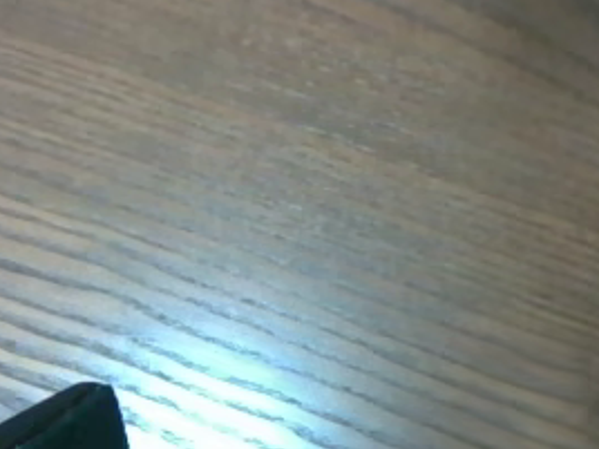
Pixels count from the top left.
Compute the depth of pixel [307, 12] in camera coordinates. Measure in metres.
0.297 metres.
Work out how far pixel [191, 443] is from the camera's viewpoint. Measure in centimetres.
31.5 centimetres.
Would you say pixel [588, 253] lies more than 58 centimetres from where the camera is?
No.
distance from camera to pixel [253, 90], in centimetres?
30.2 centimetres.
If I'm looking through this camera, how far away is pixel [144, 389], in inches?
12.4 inches.
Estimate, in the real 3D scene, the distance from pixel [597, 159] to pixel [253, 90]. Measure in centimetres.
14.5 centimetres.
